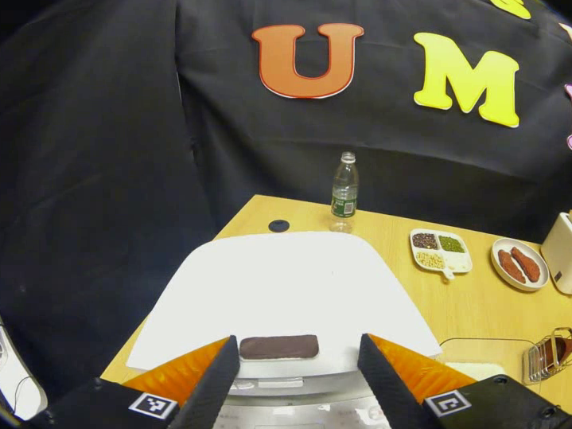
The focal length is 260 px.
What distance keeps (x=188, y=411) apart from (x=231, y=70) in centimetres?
81.7

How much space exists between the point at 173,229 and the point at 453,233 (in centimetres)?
83.8

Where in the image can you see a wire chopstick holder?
[546,356]

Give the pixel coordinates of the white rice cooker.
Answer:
(282, 289)

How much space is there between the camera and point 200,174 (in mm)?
826

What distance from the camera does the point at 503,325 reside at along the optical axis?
0.288 metres

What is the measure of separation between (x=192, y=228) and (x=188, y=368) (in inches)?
31.63

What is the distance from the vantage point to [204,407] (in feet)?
0.249

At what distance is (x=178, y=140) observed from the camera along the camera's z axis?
714 millimetres

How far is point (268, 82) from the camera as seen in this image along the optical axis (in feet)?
2.079

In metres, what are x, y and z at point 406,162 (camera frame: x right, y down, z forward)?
(0.330, -0.170, 0.635)

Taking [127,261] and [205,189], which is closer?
[127,261]

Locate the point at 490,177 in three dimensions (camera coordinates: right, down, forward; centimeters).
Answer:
(59.0, -14.2, 55.9)

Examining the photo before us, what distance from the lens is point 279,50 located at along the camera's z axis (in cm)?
57.1

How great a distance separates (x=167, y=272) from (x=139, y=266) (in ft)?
0.385

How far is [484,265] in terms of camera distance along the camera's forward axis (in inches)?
17.17

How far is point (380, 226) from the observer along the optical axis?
598 millimetres

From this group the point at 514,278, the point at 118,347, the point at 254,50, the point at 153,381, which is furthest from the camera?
the point at 118,347

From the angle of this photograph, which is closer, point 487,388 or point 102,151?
point 487,388
